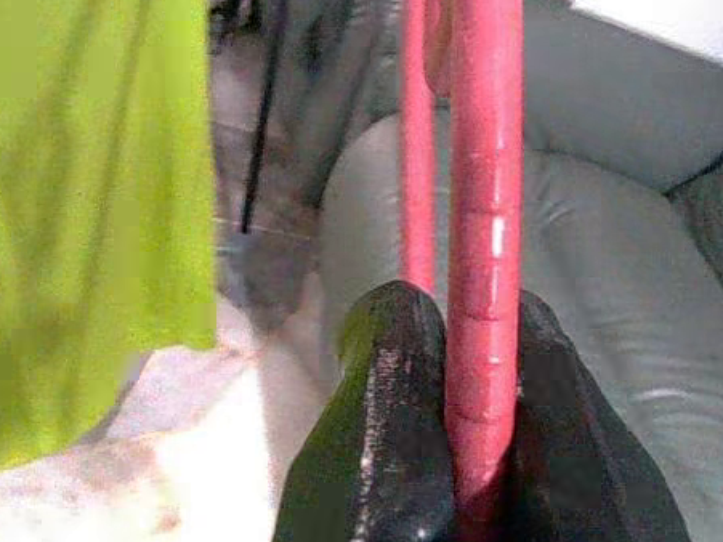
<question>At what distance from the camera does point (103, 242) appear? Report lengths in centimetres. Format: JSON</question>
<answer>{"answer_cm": 55.8}</answer>
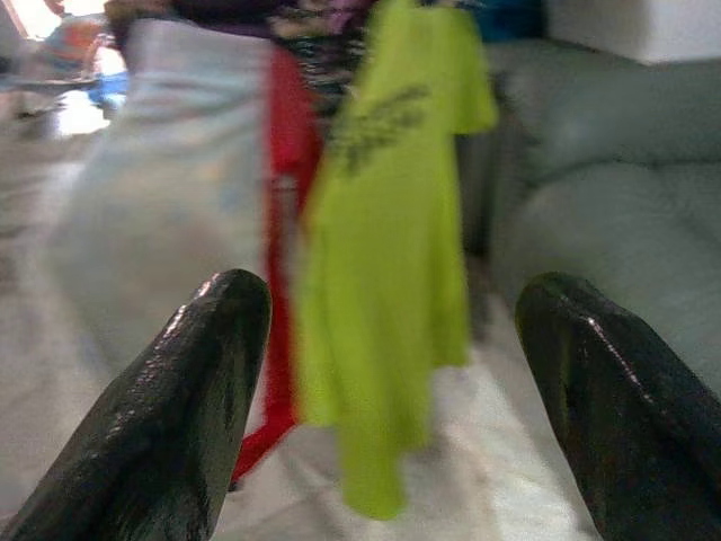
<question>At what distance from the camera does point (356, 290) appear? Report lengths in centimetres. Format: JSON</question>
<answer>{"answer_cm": 43.9}</answer>
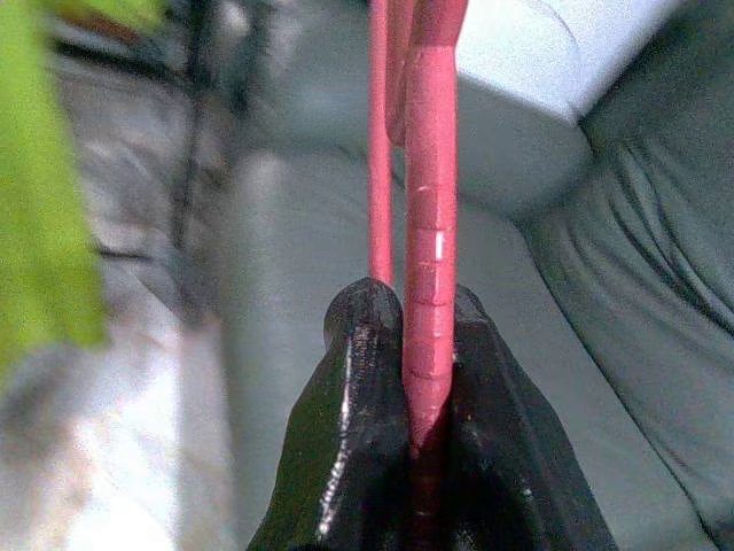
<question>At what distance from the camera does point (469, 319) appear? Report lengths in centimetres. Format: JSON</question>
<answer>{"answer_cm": 7.4}</answer>
